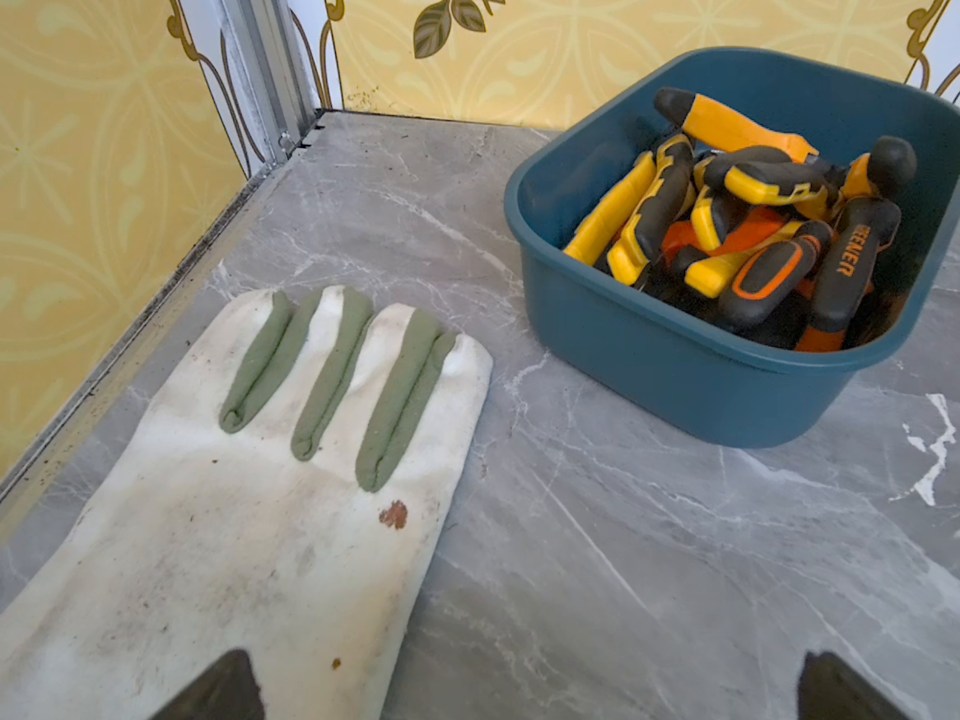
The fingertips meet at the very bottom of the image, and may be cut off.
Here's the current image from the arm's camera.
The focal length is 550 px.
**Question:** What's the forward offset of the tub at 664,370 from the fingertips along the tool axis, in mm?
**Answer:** 125

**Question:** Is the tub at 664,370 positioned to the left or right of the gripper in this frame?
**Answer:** right

